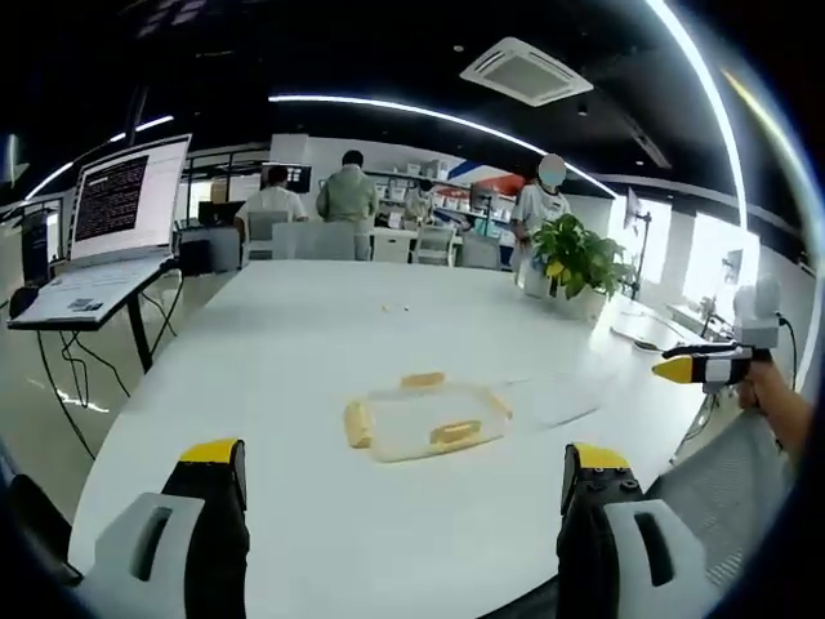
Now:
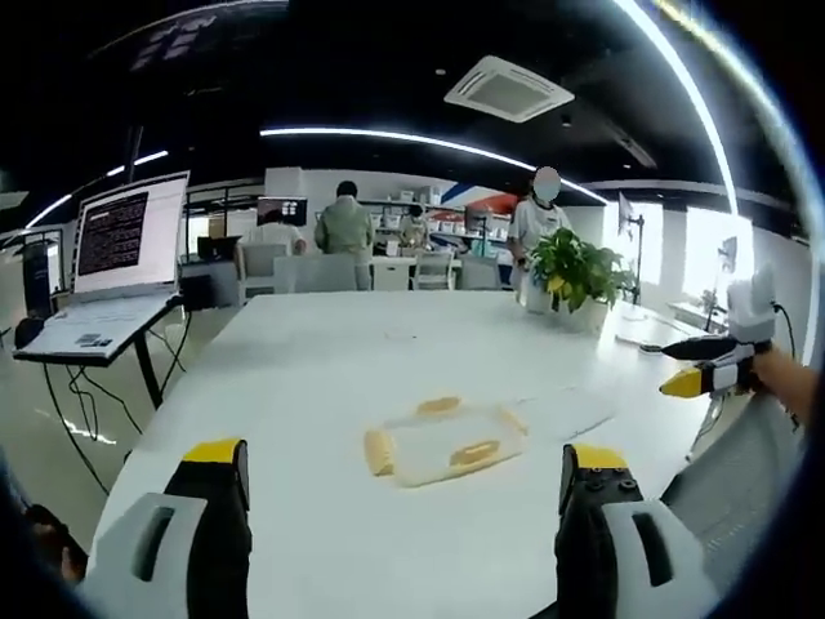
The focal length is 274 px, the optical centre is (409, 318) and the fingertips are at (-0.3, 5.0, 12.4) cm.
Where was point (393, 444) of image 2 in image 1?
[372, 418]
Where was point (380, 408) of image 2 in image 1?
[365, 380]
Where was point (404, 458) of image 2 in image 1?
[383, 432]
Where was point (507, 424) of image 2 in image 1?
[491, 406]
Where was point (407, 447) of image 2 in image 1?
[387, 421]
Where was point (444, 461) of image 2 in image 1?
[424, 438]
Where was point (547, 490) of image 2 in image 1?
[526, 477]
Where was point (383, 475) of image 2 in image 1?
[360, 447]
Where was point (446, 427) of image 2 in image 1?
[428, 402]
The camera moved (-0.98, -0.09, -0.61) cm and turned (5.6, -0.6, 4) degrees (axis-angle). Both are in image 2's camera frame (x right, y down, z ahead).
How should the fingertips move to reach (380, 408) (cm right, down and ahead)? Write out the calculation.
In image 1: (365, 380)
Lens distortion: small
With the camera's turn undone = (365, 380) rotated by (-5.6, 0.6, -4) degrees = (372, 412)
Shift in x = 372 − 380 = -8 px, too small to triangulate
Estimated depth ≈ 37.1 cm
Right of the camera ≈ -4.1 cm
Down from the camera ≈ 12.7 cm
Offset = (right, down, depth) − fingertips = (-4.1, 12.7, 37.1) − (-0.3, 5.0, 12.4) = (-3.8, 7.7, 24.7) cm
Is that point where the fingertips would close? no
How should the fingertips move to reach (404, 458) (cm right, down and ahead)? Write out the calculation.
In image 1: (383, 432)
Lens distortion: small
With the camera's turn undone = (383, 432) rotated by (-5.6, 0.6, -4) degrees = (394, 466)
Shift in x = 394 − 404 = -10 px
Pixels from centre = 394 − 409 = -15 px
Depth = (focal length × move right − pixels from centre × move ahead) / shift = (274 × (-0.98) − (-15) × (-0.61)) / (-10) = (-268.52 − 9.15) / (-10) = -277.67 / (-10) = 27.8 cm
Right of the camera ≈ -0.6 cm
Down from the camera ≈ 15.7 cm
Offset = (right, down, depth) − fingertips = (-0.6, 15.7, 27.8) − (-0.3, 5.0, 12.4) = (-0.3, 10.7, 15.4) cm
Is that point where the fingertips would close? no
